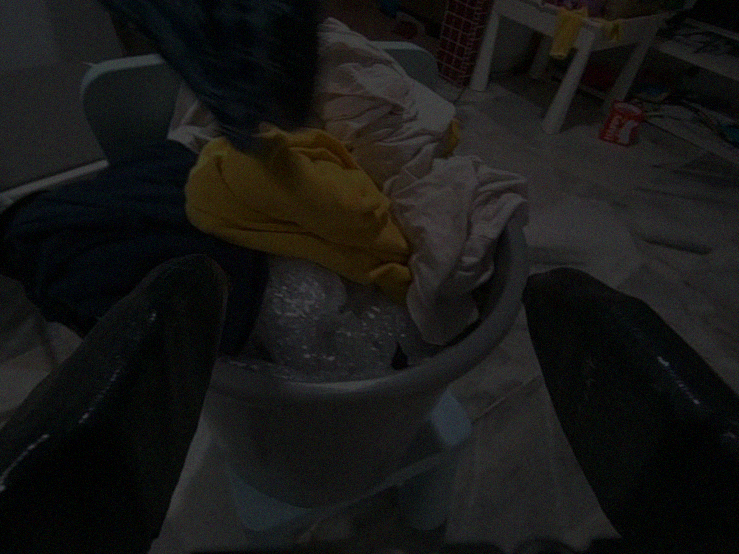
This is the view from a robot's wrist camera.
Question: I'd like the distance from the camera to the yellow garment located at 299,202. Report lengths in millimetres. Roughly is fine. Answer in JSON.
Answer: {"result_mm": 294}

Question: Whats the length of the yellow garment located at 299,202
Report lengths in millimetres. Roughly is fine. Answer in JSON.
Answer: {"result_mm": 155}

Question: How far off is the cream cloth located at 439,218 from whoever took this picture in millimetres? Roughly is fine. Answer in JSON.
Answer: {"result_mm": 374}

